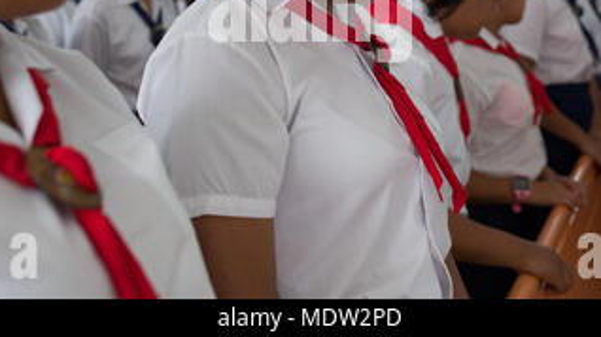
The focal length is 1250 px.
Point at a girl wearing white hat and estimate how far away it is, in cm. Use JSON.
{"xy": [320, 95], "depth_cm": 152.4}
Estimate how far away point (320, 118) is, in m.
1.510
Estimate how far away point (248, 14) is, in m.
1.541
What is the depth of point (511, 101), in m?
2.459
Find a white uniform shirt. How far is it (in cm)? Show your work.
Position in the image: (297, 148)
Edges: (180, 16), (429, 296)
Size in the image = √((429 − 180)² + (296 − 16)²) = 375 px
Actual size ≈ 45.4 cm
Depth = focal length × actual size / size in the image = 1250 × 45.4 / 375 = 151.3 cm
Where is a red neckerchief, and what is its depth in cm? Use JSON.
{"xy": [53, 171], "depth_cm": 116.1}
